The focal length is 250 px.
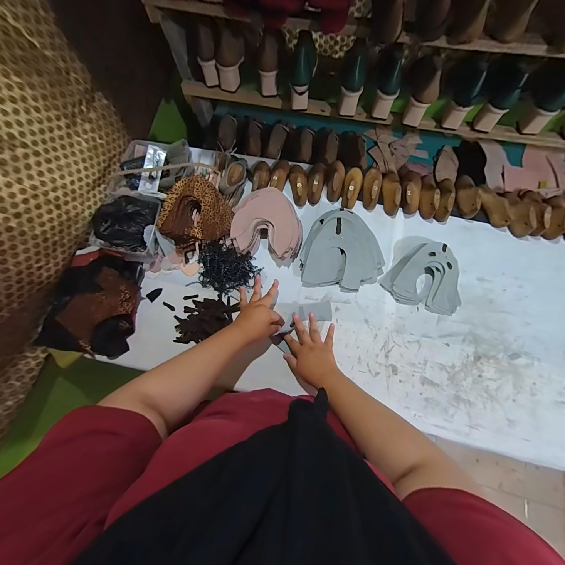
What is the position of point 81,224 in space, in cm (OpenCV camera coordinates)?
(-56.9, -16.5, 70.0)

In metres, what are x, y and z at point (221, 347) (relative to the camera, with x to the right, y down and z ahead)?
(-0.120, 0.127, 0.486)

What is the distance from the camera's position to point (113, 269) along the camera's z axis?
65.8 cm

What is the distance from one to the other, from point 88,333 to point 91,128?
1.780 feet

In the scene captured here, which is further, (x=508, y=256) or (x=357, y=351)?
(x=508, y=256)

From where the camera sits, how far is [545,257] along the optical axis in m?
0.679

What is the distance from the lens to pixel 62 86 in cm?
57.6

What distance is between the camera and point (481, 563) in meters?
0.198

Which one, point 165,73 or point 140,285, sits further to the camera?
point 165,73

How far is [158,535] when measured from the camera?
6.70 inches

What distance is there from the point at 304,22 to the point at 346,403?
79.1 cm

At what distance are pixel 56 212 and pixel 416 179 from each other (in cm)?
95.9

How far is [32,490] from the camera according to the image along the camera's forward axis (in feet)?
0.646

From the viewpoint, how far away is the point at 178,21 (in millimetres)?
675

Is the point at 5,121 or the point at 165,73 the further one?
the point at 165,73

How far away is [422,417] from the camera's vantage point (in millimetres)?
571

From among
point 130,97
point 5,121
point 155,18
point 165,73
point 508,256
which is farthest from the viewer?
point 165,73

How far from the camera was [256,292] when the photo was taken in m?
0.610

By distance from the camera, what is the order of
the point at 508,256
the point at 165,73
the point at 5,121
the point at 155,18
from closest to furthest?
the point at 5,121 < the point at 155,18 < the point at 508,256 < the point at 165,73

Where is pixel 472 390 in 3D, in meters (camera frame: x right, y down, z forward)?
(0.448, 0.256, 0.585)

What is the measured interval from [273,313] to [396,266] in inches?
14.10

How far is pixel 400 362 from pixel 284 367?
286 millimetres

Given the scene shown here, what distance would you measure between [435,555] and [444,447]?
1.342 meters
